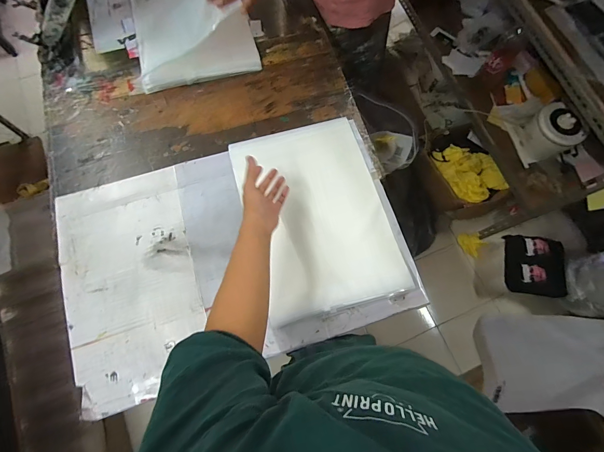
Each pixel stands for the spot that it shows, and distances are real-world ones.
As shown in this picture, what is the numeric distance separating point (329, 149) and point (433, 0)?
1101mm

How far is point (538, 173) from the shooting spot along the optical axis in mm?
1106

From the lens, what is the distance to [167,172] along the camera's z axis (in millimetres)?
705

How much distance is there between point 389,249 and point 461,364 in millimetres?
974

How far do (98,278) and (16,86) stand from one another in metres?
1.60

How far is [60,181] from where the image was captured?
69.4cm

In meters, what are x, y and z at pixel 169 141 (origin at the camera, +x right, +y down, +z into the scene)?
(-0.314, -0.200, 0.734)

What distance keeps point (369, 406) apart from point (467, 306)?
1.41m

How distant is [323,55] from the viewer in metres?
0.84

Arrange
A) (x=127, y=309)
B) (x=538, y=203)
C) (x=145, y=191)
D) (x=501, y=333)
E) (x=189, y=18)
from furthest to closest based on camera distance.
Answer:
(x=538, y=203)
(x=501, y=333)
(x=189, y=18)
(x=145, y=191)
(x=127, y=309)

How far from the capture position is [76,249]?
2.117 feet

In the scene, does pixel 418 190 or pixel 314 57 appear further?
pixel 418 190

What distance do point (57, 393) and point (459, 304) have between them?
1.60 m

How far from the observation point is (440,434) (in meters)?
0.22

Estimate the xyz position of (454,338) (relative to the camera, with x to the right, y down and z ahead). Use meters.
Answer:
(0.657, 0.485, 1.331)

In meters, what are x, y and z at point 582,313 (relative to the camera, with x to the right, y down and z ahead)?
(1.101, 0.343, 1.215)

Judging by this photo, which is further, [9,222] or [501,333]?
[9,222]

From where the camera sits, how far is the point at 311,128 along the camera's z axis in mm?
744

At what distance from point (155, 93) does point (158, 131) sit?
11.1 cm

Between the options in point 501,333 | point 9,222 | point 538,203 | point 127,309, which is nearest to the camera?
point 127,309

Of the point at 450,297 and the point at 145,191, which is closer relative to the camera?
the point at 145,191

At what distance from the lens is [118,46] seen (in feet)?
2.64

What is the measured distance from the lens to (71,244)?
0.65 metres
